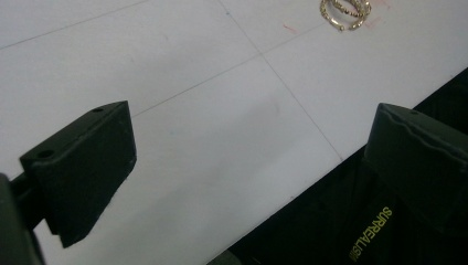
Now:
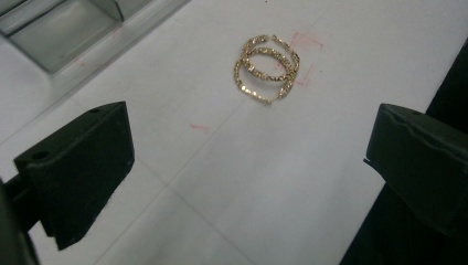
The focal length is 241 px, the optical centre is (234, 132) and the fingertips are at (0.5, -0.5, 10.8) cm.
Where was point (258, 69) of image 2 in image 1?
[340, 2]
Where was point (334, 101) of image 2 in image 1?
[390, 44]
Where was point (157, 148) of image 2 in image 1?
[258, 31]
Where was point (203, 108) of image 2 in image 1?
[294, 18]
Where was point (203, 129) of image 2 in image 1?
[292, 31]
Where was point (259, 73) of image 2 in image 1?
[340, 6]
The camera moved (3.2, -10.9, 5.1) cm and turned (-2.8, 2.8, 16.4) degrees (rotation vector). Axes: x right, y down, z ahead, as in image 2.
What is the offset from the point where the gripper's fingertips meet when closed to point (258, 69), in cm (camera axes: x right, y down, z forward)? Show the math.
Same point in image 1: (340, 2)
Lens distortion: small
Corrected for the turn = (340, 2) rotated by (2.8, -2.8, -16.4) degrees = (286, -35)
Disparity in y = -35 - 69 = -104 px
Pixels from centre = -35 - 132 = -167 px
Depth = (focal length · move down - pixels from centre · move ahead) / disparity = (241 · (-10.9) - (-167) · 5.1) / (-104) = (-2626.9 - (-851.7)) / (-104) = -1775.2 / (-104) = 17.1 cm
Right of the camera = (x - centre x) · depth / focal length = (258 - 234) · 17.1 / 241 = 1.7 cm
Down from the camera = (y - centre y) · depth / focal length = (69 - 132) · 17.1 / 241 = -4.5 cm
Offset = (right, down, depth) - fingertips = (1.7, -4.5, 17.1) - (0.5, -0.5, 10.8) = (1.2, -4.0, 6.3) cm
Between the fingers? no
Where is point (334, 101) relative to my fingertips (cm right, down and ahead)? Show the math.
Same point in image 1: (390, 44)
Lens distortion: small
Corrected for the turn = (390, 44) rotated by (2.8, -2.8, -16.4) degrees = (345, -6)
Disparity in y = -6 - 101 = -107 px
Pixels from centre = -6 - 132 = -138 px
Depth = (focal length · move down - pixels from centre · move ahead) / disparity = (241 · (-10.9) - (-138) · 5.1) / (-107) = (-2626.9 - (-703.8)) / (-107) = -1923.1 / (-107) = 18.0 cm
Right of the camera ≈ 7.6 cm
Down from the camera ≈ -2.4 cm
Offset = (right, down, depth) - fingertips = (7.6, -2.4, 18.0) - (0.5, -0.5, 10.8) = (7.1, -1.9, 7.2) cm
Between the fingers? no
